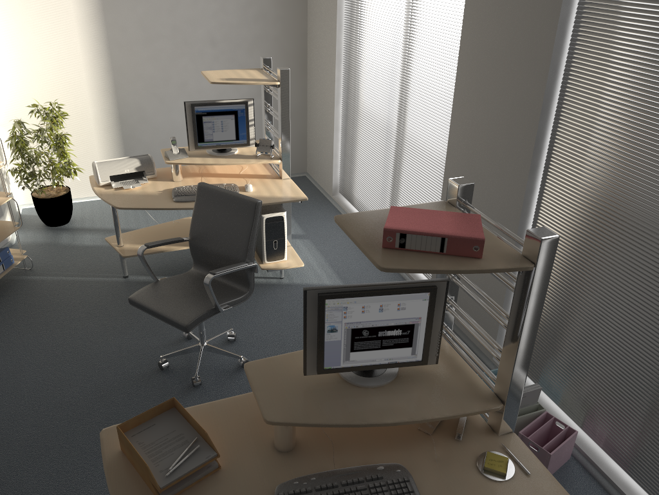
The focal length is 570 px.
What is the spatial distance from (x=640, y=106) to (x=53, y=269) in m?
4.22

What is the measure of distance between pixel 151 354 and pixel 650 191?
295 centimetres

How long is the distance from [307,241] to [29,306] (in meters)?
2.26

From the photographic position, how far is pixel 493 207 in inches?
133

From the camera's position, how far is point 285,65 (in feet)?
19.5

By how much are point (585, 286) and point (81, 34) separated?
15.4ft

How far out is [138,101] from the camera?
18.3 ft

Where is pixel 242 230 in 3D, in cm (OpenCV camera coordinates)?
(-50, -10, 332)

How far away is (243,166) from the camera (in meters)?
4.68

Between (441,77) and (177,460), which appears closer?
(177,460)

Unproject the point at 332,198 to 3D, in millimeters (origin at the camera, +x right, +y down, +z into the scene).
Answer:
(30, -511, 5927)

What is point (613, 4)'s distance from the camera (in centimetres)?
248

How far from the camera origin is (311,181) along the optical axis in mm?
6407

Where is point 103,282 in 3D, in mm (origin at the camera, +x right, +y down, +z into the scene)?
(-1756, 272, 4430)

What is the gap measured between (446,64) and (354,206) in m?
2.08

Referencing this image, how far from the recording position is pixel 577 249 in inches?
114

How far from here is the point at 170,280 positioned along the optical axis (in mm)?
3475

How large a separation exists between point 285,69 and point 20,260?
8.27ft

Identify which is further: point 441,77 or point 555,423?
point 441,77

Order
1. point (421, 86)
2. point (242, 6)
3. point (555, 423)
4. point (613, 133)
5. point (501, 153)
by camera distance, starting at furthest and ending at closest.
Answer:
point (242, 6) > point (421, 86) > point (501, 153) > point (555, 423) > point (613, 133)

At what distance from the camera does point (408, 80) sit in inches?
168

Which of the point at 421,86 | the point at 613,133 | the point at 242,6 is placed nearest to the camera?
the point at 613,133

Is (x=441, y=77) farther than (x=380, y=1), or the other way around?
(x=380, y=1)
